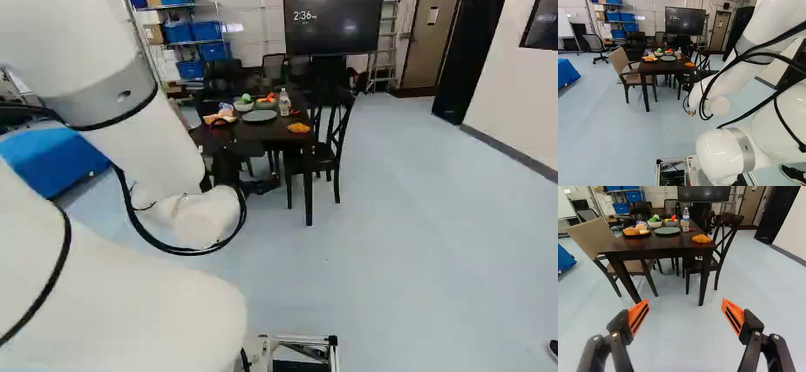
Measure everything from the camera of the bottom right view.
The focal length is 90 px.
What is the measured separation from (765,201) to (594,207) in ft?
22.501

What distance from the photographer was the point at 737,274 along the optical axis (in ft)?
4.998

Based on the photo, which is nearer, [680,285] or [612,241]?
[612,241]

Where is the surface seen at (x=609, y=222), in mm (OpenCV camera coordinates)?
(-2746, -2176, 3272)

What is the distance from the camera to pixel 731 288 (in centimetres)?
128.9

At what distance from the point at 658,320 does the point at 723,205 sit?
15.744ft

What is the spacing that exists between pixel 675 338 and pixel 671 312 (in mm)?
250

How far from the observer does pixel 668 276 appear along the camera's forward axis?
1481 millimetres

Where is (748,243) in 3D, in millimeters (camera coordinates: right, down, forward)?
(1766, -1107, 2616)

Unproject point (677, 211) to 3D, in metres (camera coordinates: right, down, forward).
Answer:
(-0.293, -2.513, 3.254)

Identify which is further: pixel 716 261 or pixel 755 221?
pixel 755 221

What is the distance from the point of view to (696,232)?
0.920 meters

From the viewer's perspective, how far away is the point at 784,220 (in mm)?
2048

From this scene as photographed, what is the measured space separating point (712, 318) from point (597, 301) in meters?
1.375

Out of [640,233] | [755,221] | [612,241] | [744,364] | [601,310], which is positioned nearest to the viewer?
[744,364]

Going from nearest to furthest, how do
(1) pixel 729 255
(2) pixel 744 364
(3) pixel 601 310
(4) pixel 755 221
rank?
(2) pixel 744 364 → (3) pixel 601 310 → (1) pixel 729 255 → (4) pixel 755 221

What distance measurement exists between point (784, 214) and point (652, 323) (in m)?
3.411

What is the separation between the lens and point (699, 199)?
298.7 centimetres

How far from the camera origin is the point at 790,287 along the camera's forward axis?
130.9cm

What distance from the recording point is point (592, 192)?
9.936 ft

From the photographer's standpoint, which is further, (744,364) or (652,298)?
(652,298)

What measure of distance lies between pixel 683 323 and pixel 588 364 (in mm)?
916

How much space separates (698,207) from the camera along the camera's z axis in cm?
311.1
